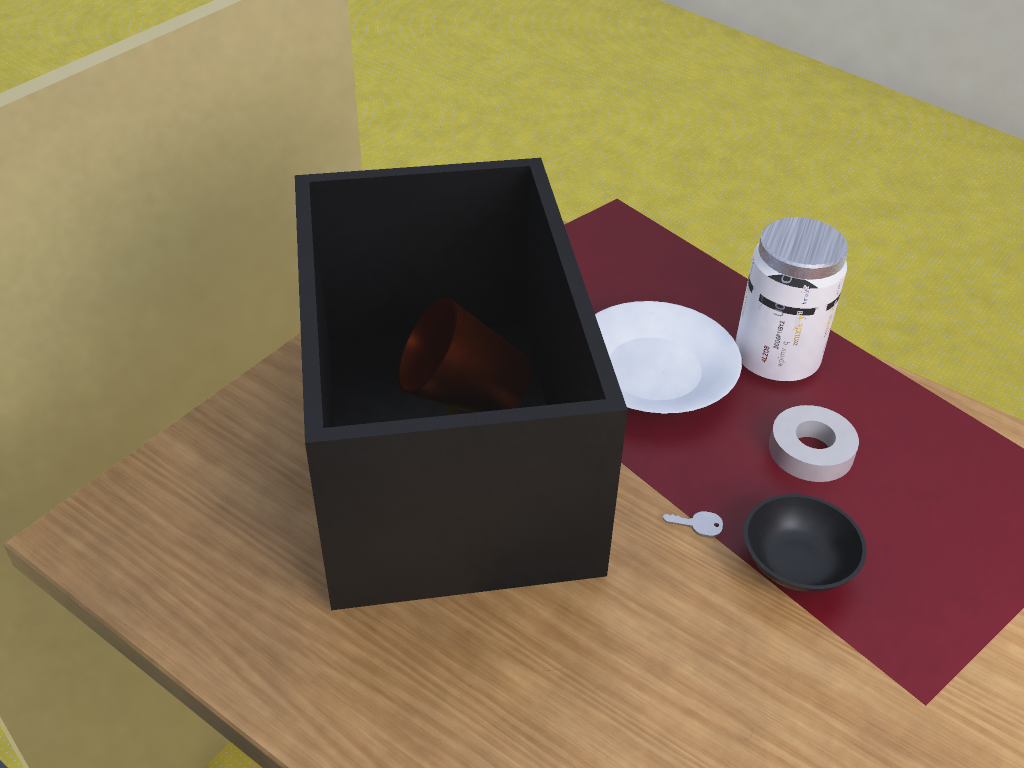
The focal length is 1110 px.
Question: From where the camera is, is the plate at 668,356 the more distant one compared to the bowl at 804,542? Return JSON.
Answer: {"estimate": true}

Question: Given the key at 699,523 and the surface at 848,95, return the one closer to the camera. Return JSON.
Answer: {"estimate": "key at 699,523"}

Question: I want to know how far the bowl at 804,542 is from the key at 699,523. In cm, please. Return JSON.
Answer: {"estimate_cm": 7.9}

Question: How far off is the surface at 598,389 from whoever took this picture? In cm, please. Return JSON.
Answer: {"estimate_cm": 72.1}

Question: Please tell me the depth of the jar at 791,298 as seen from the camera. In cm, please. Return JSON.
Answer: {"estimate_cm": 89.9}

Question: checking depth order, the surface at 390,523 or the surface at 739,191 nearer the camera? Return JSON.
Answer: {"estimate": "surface at 390,523"}

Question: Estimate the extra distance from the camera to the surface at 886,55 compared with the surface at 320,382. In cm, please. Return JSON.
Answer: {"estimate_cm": 240.6}

